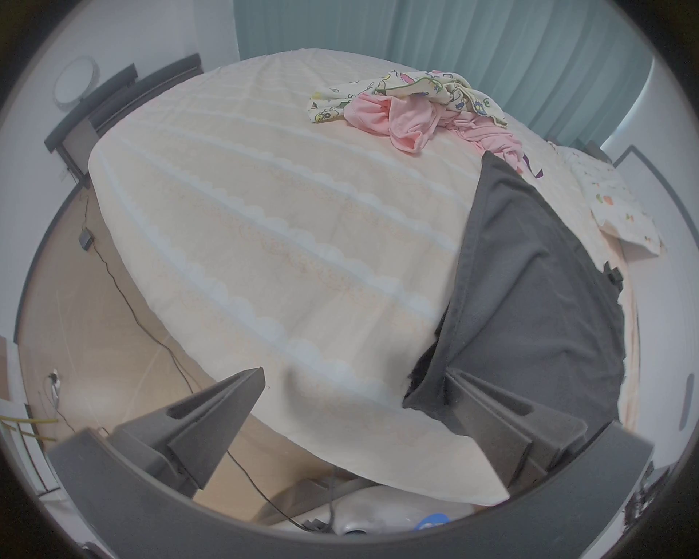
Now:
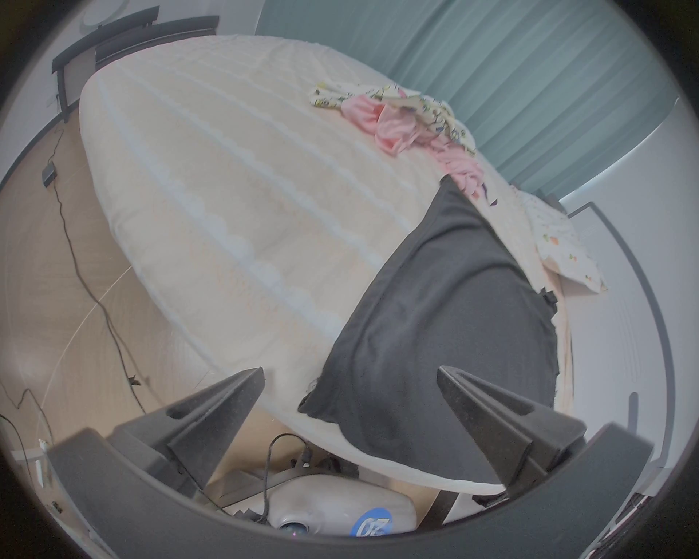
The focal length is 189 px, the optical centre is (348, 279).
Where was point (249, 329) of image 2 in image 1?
[297, 407]
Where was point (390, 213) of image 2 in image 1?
[427, 234]
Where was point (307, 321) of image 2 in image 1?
[351, 392]
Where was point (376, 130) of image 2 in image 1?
[390, 130]
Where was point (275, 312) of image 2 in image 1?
[318, 389]
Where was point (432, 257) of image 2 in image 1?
[484, 279]
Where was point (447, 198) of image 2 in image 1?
[489, 189]
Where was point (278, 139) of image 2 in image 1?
[284, 181]
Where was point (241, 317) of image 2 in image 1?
[288, 397]
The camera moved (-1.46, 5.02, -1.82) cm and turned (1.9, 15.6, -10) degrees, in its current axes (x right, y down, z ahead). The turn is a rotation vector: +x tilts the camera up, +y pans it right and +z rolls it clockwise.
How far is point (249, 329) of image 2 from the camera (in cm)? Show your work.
Match in image 1: (297, 407)
Lens distortion: too large to triangulate
Estimated depth ≈ 11.3 cm
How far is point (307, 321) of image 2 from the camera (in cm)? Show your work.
Match in image 1: (351, 392)
Lens distortion: too large to triangulate
Estimated depth ≈ 12.9 cm
